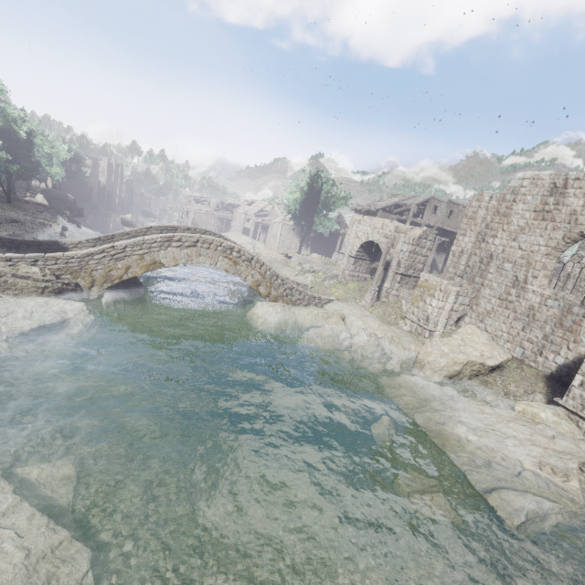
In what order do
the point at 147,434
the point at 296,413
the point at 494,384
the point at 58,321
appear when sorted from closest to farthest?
the point at 147,434
the point at 296,413
the point at 58,321
the point at 494,384

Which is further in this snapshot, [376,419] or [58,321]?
[58,321]

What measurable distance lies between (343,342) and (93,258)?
13.8m

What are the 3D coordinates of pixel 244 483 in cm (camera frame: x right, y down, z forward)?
(-130, 517, 794)

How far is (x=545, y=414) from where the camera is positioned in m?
11.3

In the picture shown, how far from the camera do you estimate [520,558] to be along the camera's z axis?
277 inches

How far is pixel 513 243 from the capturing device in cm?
1658

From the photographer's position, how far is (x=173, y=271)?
28.7m

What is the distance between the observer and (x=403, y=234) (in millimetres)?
22734

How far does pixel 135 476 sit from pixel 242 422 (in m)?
3.55

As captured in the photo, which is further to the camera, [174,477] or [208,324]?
[208,324]

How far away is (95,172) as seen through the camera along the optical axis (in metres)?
69.8

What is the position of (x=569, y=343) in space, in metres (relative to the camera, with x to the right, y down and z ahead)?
(13.18, 2.42, 13.95)

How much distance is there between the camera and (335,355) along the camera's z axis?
15742 millimetres

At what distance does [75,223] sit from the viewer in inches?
1614

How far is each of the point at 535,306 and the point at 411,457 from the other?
11470 mm

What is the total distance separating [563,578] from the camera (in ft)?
22.0

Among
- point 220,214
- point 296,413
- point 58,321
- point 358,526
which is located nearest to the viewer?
point 358,526

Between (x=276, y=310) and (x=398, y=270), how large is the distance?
1088 cm

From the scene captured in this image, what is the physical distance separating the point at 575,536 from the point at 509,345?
10.3m

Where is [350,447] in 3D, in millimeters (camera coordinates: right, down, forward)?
(1947, 5198, 9812)

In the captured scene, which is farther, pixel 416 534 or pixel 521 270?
pixel 521 270

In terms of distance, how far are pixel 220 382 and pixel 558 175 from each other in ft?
64.0
